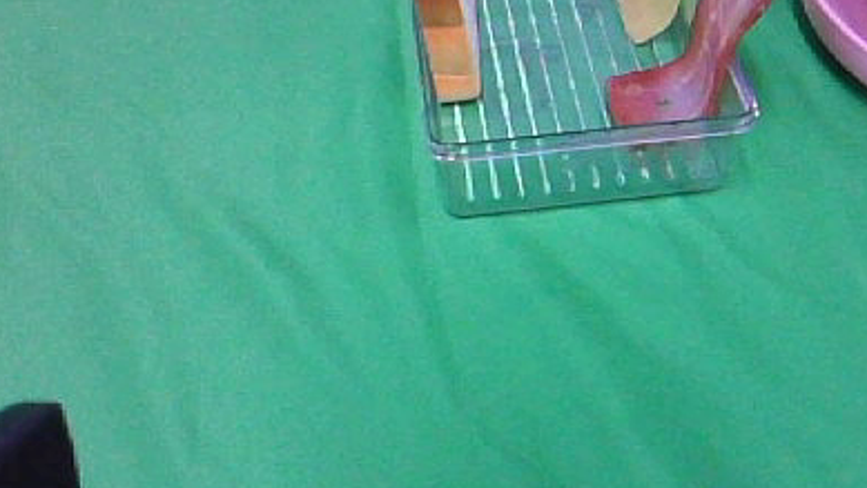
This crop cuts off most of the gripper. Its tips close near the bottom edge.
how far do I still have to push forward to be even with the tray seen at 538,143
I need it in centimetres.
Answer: 31.4
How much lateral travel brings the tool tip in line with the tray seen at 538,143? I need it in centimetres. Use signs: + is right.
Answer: 1.3
